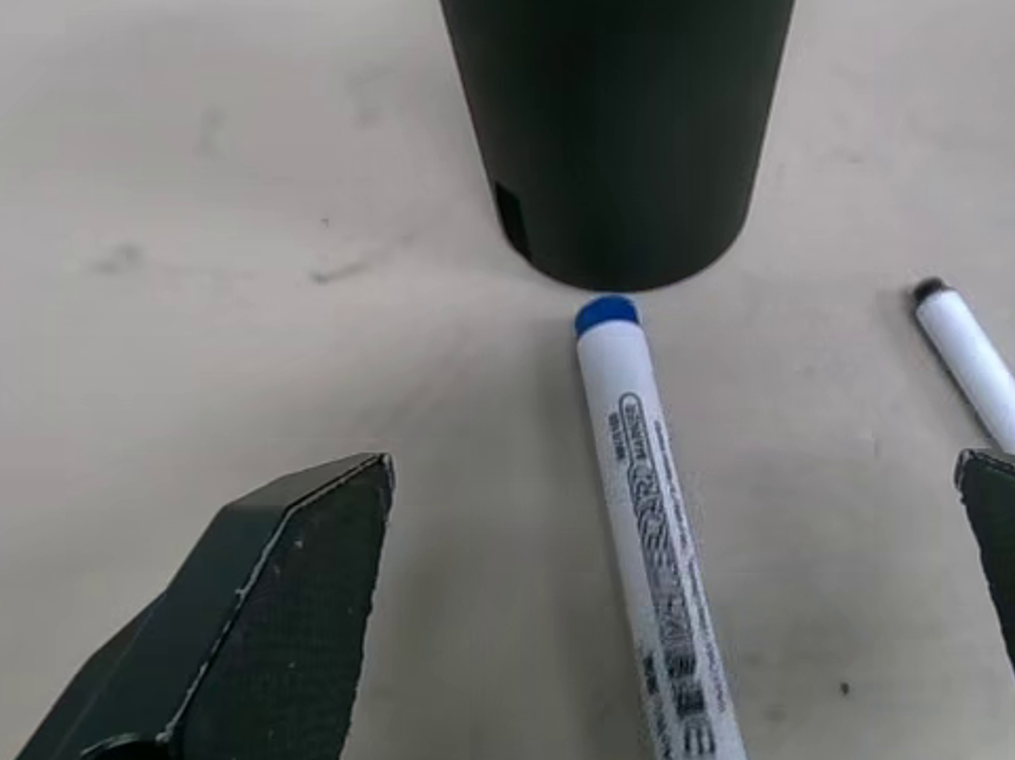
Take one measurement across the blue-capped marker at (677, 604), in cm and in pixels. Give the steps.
Physical size ≈ 1.2 cm
Endpoints: (626, 616), (706, 598)
Size in the image = sqrt((706 - 626)^2 + (616 - 598)^2) = 82 px
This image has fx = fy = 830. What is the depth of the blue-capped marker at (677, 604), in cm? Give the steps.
Distance from the camera = focal length * physical size / size in the image = 830 * 1.2 / 82 = 12.1 cm
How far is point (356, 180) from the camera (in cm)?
18.0
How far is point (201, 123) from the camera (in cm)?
19.2
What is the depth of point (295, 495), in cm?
8.0
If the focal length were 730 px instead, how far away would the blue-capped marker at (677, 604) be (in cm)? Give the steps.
Distance from the camera = focal length * physical size / size in the image = 730 * 1.2 / 82 = 10.7 cm
